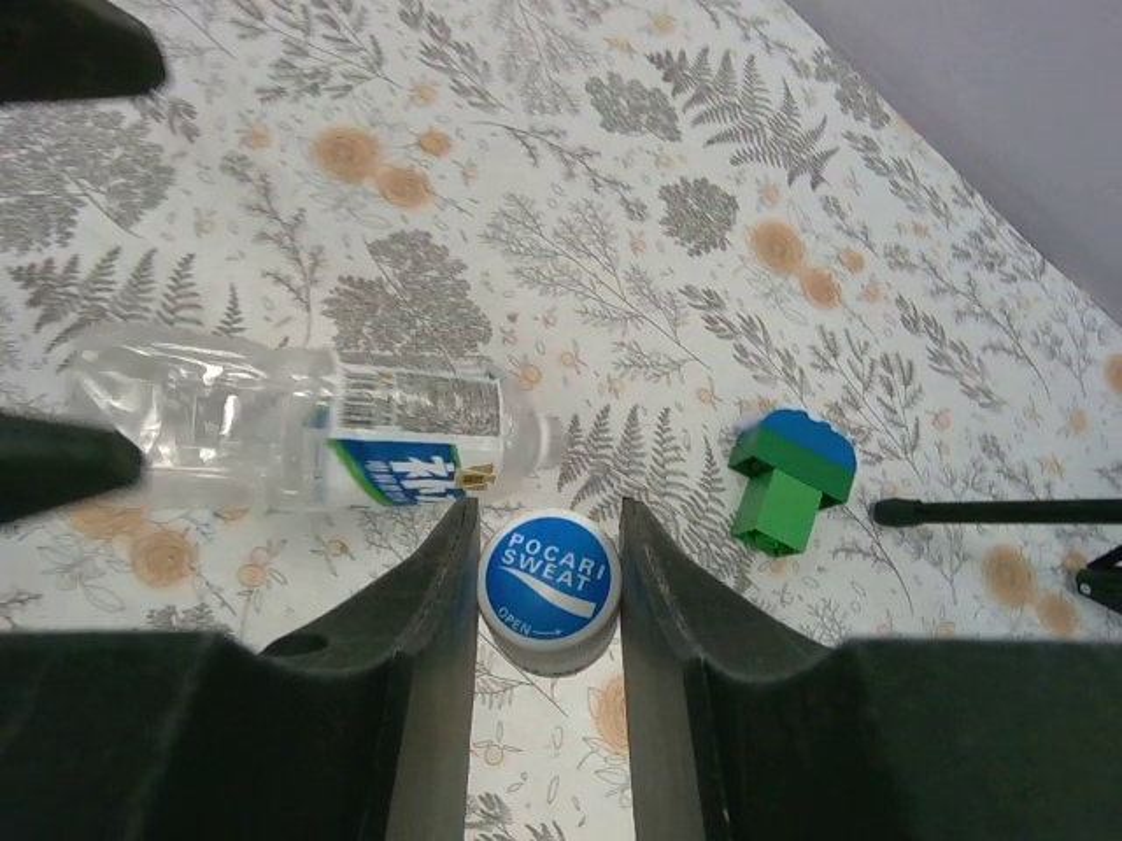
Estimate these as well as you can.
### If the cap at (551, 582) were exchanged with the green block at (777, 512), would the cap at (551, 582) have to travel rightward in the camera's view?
yes

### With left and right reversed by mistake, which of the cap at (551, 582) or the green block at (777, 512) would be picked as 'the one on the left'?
the green block

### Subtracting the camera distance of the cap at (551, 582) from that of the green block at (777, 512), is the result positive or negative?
positive

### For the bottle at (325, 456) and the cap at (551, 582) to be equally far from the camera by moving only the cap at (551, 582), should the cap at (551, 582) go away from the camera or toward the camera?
away from the camera

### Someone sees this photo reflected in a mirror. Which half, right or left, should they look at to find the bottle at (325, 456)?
right

